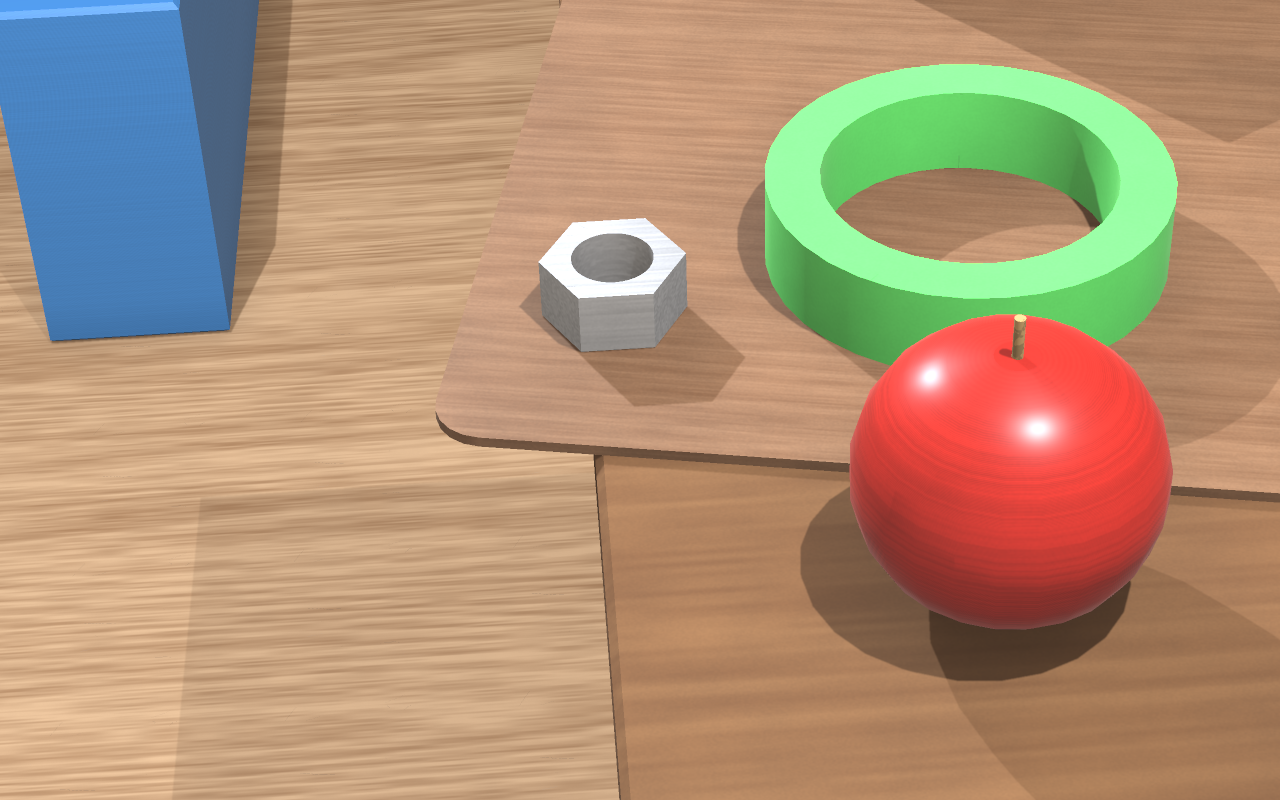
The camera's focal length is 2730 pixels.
Measured point to point, the nut at (613, 284) and point (119, 85) are 131.1 centimeters apart.
Measured point to point, point (1107, 327) and point (843, 164) are 8.9 centimeters apart.
Measured point to point, point (786, 289) and point (866, 158) are 5.6 centimeters apart.
Measured point to point, point (262, 699) and point (616, 306) are 113.7 centimeters apart.
The camera's distance to point (786, 289) comes out to 69.0 centimeters.
From the viewpoint of this photo, point (843, 164) is 71.9 centimeters away.
